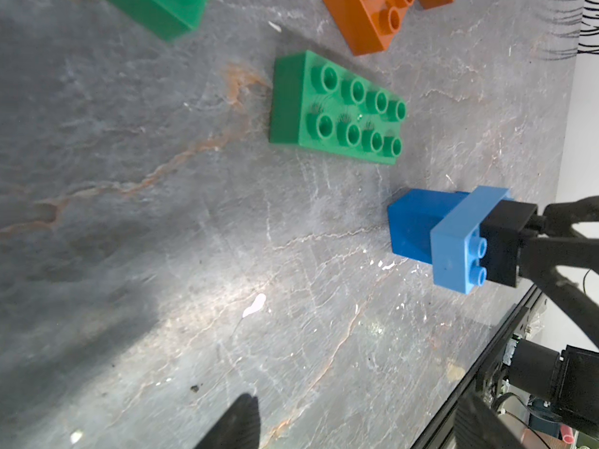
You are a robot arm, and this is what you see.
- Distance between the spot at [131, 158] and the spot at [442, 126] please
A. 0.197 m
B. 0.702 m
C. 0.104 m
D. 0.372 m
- A. 0.197 m
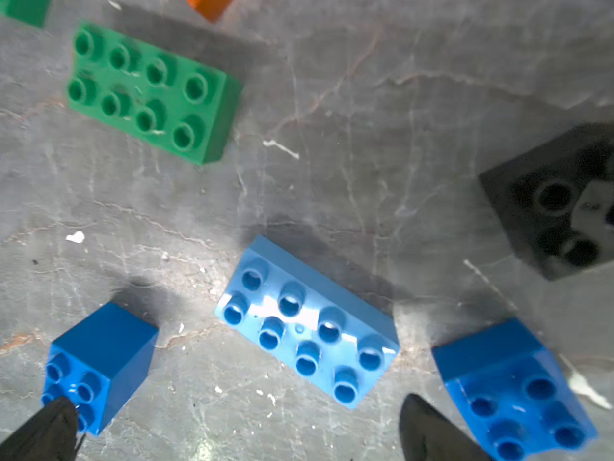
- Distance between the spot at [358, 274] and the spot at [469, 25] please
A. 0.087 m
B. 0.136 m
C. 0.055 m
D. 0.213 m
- A. 0.087 m
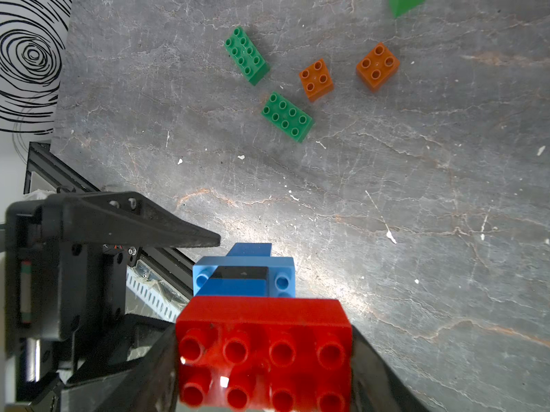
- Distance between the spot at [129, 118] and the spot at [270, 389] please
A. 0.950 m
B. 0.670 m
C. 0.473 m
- C. 0.473 m
